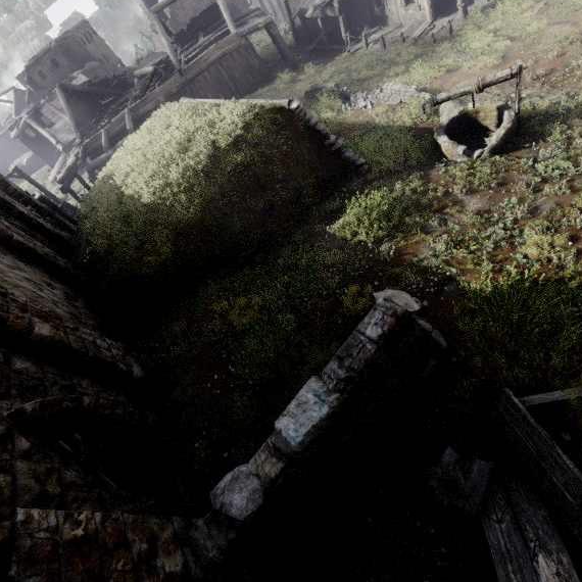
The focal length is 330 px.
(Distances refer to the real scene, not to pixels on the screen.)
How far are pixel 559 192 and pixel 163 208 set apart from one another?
973 cm

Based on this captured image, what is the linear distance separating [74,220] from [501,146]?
79.8ft

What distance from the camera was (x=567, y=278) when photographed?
228 inches

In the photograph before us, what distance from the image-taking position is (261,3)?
43.2m

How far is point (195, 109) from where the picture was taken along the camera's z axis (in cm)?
1129

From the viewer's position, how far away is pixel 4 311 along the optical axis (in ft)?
16.5

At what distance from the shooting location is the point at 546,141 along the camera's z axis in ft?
28.3

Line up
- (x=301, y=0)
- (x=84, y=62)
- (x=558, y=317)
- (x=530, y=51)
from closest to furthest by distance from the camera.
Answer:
(x=558, y=317), (x=530, y=51), (x=301, y=0), (x=84, y=62)

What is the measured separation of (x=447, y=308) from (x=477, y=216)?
2.75 metres

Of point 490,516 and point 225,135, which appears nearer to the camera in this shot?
point 490,516

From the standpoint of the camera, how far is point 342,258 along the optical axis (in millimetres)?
8141

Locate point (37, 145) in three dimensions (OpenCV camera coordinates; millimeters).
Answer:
(-29780, -17132, 38042)

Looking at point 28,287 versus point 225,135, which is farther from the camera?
point 225,135

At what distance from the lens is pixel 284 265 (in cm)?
872

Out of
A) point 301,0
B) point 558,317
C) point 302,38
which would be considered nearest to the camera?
point 558,317

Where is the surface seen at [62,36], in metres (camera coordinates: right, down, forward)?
(-28.22, -31.57, 39.63)

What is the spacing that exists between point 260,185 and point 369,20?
20234 millimetres

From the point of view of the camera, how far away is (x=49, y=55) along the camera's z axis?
38947 mm

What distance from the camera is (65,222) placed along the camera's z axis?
1819 centimetres

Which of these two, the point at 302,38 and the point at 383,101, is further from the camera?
the point at 302,38

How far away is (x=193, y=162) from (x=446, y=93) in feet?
23.6

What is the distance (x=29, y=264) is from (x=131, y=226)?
276cm

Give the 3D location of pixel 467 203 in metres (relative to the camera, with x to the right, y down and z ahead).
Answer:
(4.43, -2.20, 8.11)
